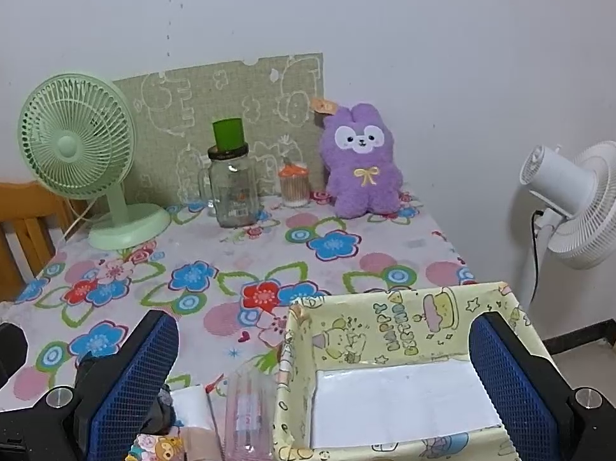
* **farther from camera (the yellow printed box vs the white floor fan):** the white floor fan
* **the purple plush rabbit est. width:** 11.9 centimetres
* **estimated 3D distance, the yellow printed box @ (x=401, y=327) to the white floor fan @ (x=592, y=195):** 59.0 centimetres
